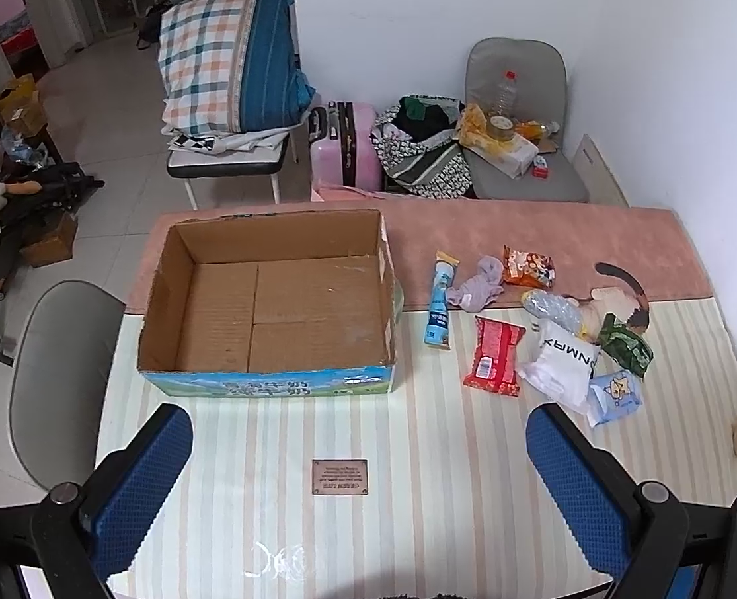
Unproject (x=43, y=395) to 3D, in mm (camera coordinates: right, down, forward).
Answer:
(-506, 155, 471)

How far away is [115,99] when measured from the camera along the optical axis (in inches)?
94.60

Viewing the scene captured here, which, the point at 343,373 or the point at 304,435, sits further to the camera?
the point at 304,435

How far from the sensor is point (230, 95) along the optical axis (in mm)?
1195

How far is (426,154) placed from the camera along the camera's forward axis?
133.2 centimetres

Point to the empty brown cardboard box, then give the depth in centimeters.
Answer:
(267, 300), 65.8 centimeters

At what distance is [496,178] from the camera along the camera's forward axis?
1271mm

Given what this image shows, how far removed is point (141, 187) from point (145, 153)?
319 millimetres

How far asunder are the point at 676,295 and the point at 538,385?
0.447 metres

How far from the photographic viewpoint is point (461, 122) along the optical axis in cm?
131.7

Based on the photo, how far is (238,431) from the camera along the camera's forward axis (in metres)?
0.555

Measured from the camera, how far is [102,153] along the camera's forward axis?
2048mm

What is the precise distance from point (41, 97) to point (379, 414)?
14.278ft

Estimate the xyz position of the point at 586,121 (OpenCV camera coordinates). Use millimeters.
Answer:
(801, -637, 1220)

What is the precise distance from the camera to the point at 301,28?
45.15 inches

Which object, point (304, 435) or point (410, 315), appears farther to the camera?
point (410, 315)

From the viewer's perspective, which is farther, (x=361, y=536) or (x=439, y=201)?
(x=439, y=201)

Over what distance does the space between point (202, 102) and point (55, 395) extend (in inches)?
43.38
